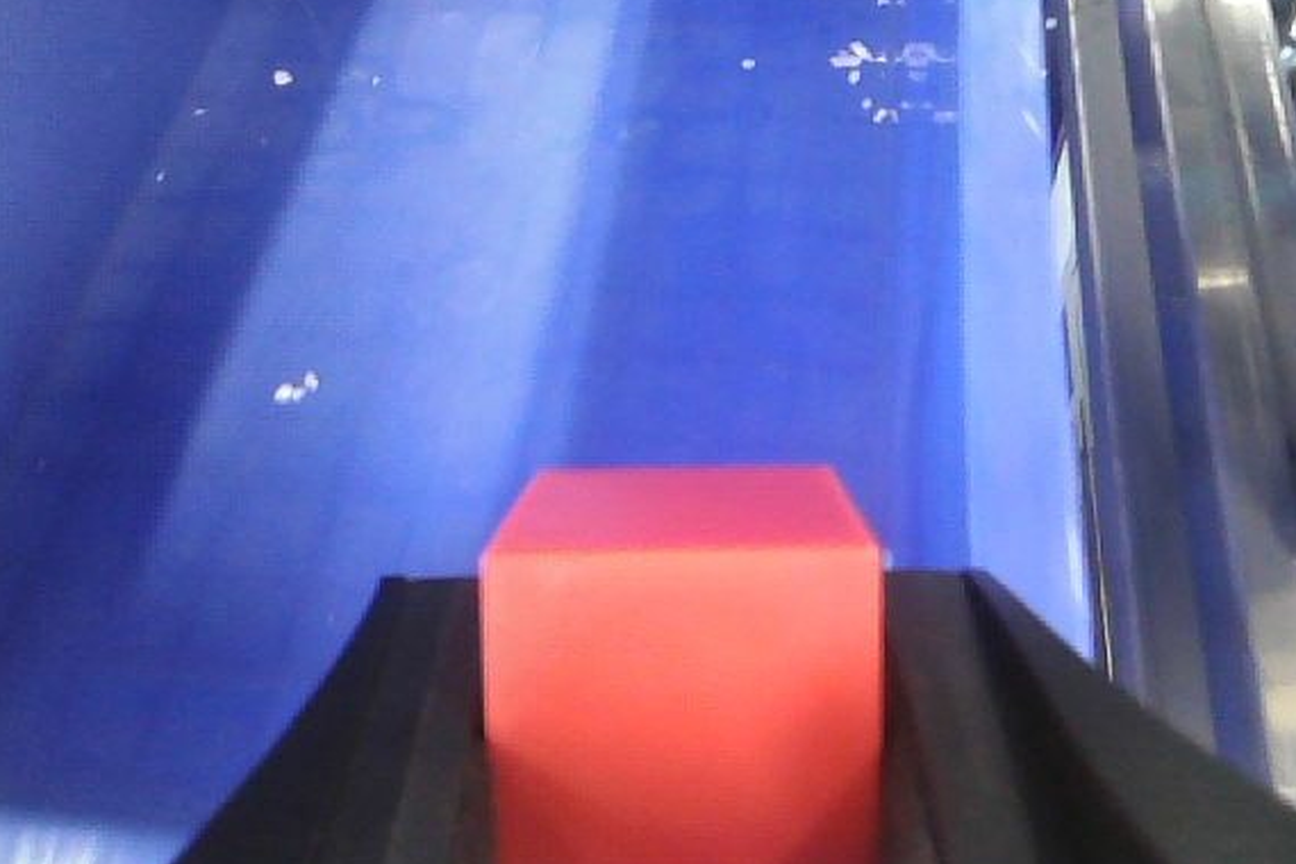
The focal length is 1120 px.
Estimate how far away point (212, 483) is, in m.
0.397
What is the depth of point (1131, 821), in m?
0.069
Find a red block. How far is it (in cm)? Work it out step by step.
Position in the image: (685, 617)
Edge pixels: (485, 698), (881, 698)
Size in pixels = 881 − 485 = 396 px
Real size ≈ 3.3 cm
Depth = focal length × real size / size in pixels = 1120 × 3.3 / 396 = 9.3 cm
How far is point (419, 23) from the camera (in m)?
0.529
